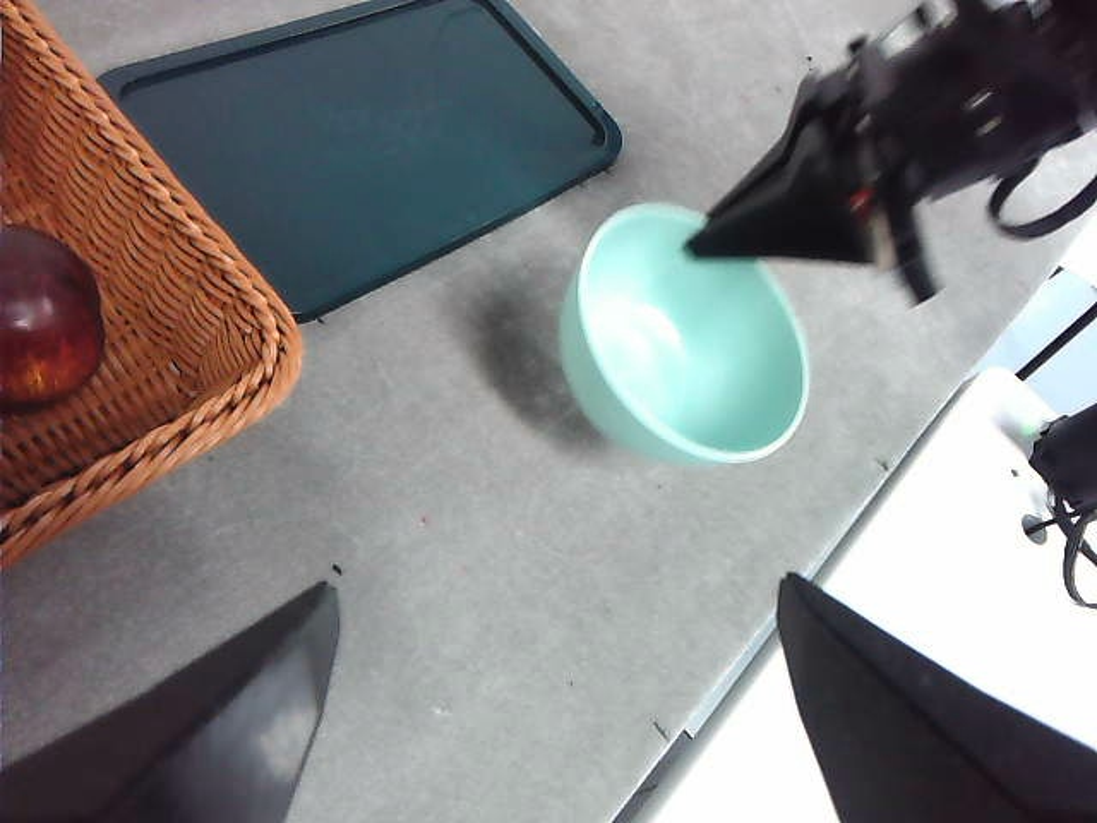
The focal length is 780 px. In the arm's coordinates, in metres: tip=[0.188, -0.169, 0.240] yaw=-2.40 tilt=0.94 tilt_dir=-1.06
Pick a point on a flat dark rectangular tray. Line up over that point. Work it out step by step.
Flat dark rectangular tray: at (345, 144)
Going straight down, the gripper lands at: (396, 773)
Offset right in the picture ≈ -0.064 m
Offset up in the picture ≈ 0.307 m
Picture right, in the arm's axes = (cos(yaw), sin(yaw)) = (cos(-2.40), sin(-2.40)) = (-0.737, -0.675)
Picture up, in the arm's axes = (-sin(yaw), cos(yaw)) = (0.675, -0.737)
Move = offset right * picture right + offset up * picture up = -0.064 * (-0.737, -0.675) + 0.307 * (0.675, -0.737) = (0.254, -0.183) m
Goal = tip + move = (0.188, -0.169) + (0.254, -0.183) = (0.442, -0.352) m
Length of the move = sqrt(0.254^2 + (-0.183)^2) = 0.313 m
Lined up before moving (within 0.02 m)? 0.313 >= 0.02, so no
